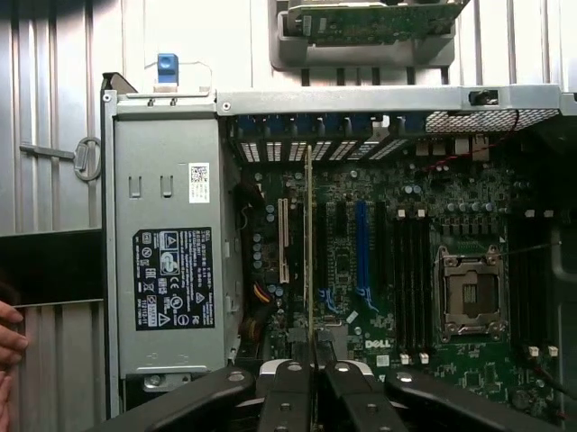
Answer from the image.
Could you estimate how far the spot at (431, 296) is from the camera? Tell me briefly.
Somewhere near 37.3 cm.
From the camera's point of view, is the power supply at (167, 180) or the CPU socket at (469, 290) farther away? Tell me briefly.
The more distant is the CPU socket.
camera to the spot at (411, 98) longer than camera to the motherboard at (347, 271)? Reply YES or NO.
NO.
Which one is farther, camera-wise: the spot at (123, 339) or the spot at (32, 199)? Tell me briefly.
The spot at (32, 199), I'd say.
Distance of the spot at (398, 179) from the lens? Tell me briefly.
Depth: 37.8 cm.
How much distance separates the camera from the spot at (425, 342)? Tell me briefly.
The spot at (425, 342) sits about 37.0 cm away.
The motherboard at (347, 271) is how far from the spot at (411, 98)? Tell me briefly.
Approximately 19.9 cm.
